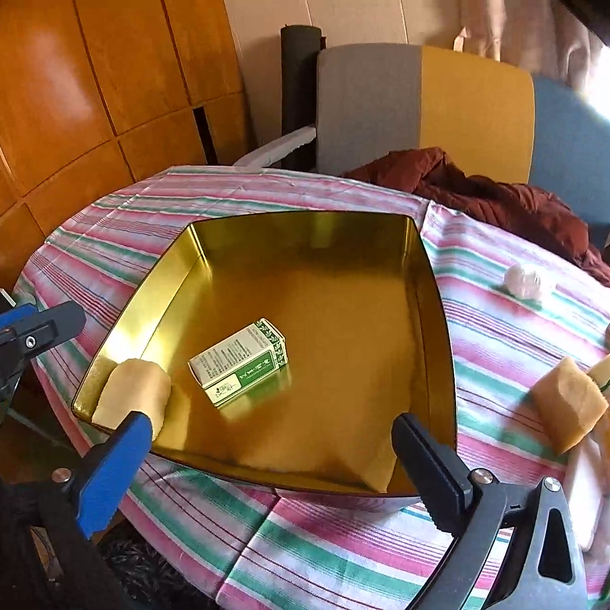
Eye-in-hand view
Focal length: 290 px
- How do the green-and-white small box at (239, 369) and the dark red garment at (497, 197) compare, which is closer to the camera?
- the green-and-white small box
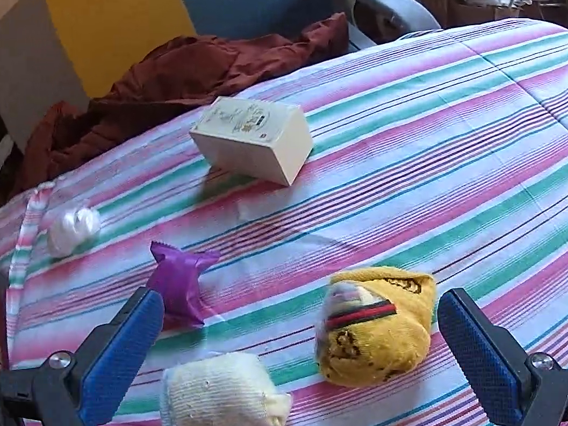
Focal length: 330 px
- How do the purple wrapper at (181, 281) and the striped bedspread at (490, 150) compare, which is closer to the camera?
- the purple wrapper
